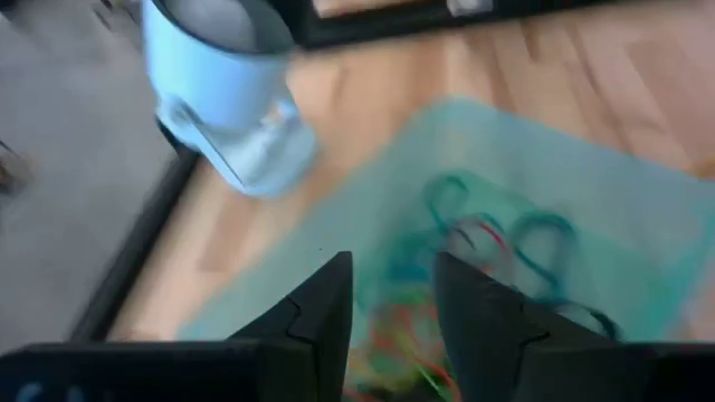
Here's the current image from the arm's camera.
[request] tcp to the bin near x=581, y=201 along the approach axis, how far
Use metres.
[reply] 0.14 m
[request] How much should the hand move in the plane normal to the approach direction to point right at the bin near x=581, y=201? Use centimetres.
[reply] right 15 cm, then down 3 cm
